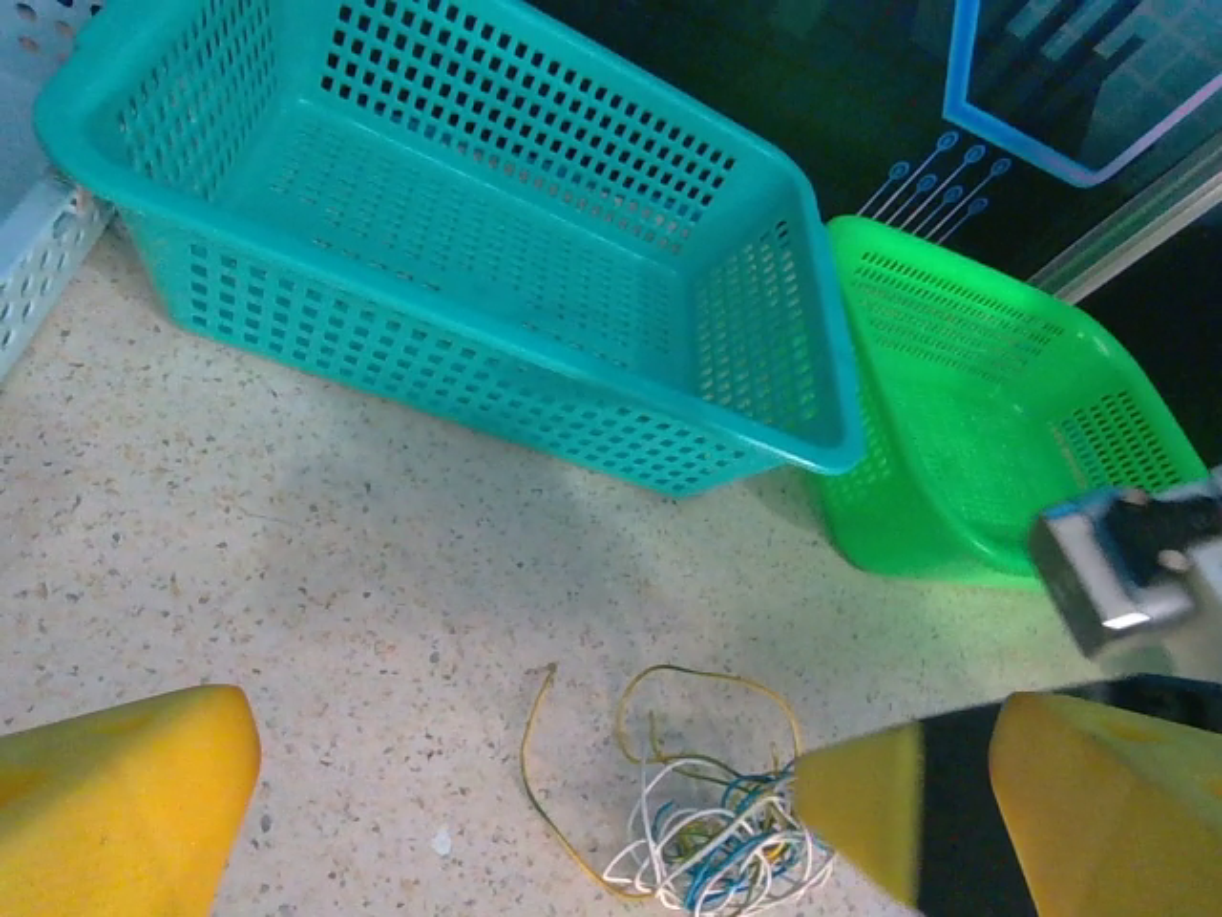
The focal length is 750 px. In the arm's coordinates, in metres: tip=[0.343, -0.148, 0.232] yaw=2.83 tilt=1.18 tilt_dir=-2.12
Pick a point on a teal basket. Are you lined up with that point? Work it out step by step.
Teal basket: pixel (478, 249)
Where the gripper would land, going straight down: (296, 900)
Gap right in the picture ≈ 0.015 m
Gap up in the picture ≈ 0.342 m
Picture right, in the arm's axes = (cos(yaw), sin(yaw)) = (cos(2.83), sin(2.83)) = (-0.952, 0.307)
Picture up, in the arm's axes = (-sin(yaw), cos(yaw)) = (-0.307, -0.952)
Move = gap right · picture right + gap up · picture up = 0.015 · (-0.952, 0.307) + 0.342 · (-0.307, -0.952) = (-0.119, -0.321) m
New position = tip + move = (0.343, -0.148) + (-0.119, -0.321) = (0.224, -0.469) m
Distance to move = √((-0.119)² + (-0.321)²) = 0.342 m
Lined up (within 0.02 m)? 0.342 ≥ 0.02, so no
